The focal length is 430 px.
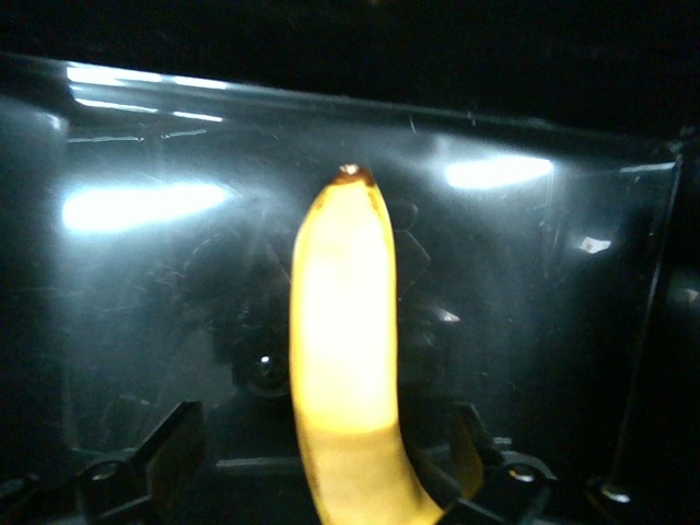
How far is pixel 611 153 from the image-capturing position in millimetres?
163

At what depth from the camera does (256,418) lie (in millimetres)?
176

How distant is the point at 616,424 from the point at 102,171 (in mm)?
233

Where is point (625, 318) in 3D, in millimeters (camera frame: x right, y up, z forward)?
(110, -21, 170)

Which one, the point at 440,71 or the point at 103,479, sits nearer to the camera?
the point at 103,479

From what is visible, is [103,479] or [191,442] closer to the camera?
[103,479]

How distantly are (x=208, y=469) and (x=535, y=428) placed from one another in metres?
0.139

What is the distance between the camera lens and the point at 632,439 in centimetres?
17.1

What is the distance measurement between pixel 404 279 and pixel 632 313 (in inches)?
3.70

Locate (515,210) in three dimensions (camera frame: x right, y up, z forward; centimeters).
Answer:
(6.3, 2.2, 16.5)

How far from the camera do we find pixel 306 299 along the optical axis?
0.438 ft

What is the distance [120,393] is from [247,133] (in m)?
0.119

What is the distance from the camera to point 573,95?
140 mm

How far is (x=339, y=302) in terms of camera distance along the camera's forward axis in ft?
0.430

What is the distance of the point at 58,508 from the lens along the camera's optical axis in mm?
100

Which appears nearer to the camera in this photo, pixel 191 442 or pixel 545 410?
pixel 191 442

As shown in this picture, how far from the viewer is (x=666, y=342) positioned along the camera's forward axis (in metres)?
0.163
